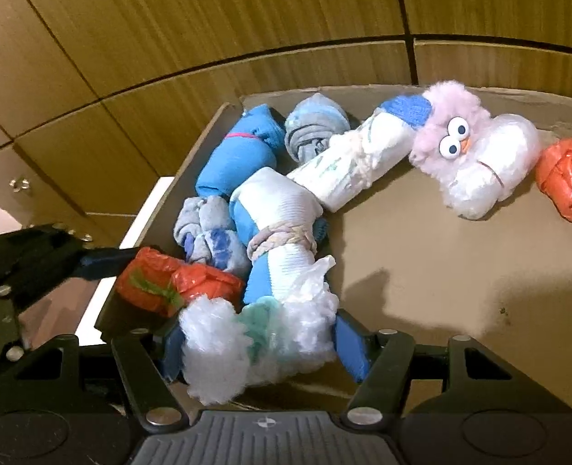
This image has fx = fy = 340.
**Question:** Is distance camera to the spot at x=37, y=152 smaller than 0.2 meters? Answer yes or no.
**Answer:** No.

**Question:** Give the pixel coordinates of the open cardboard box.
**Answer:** x=450, y=247

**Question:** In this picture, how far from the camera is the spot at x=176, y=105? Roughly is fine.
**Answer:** 0.29 meters.

